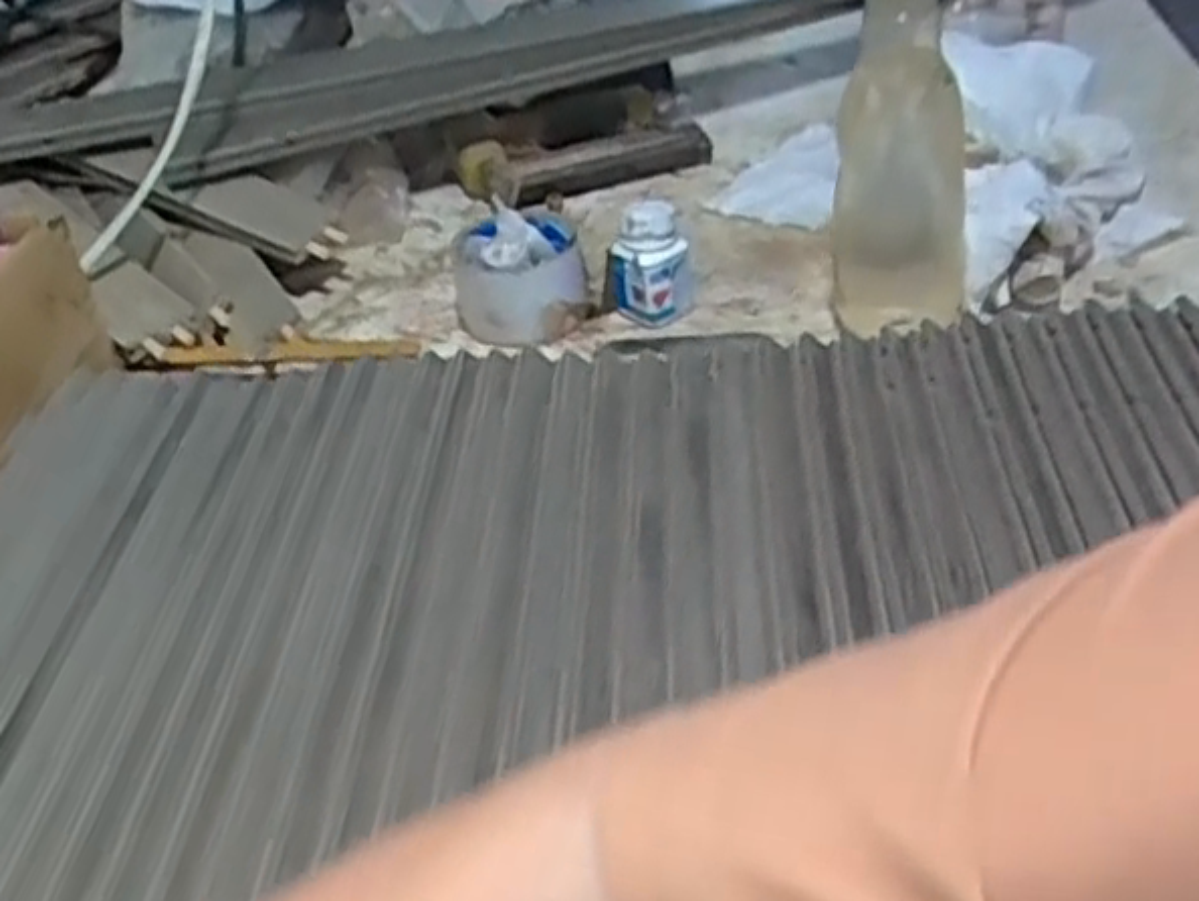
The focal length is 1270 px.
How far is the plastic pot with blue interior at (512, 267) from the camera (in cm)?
83.4
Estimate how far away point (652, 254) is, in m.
0.788
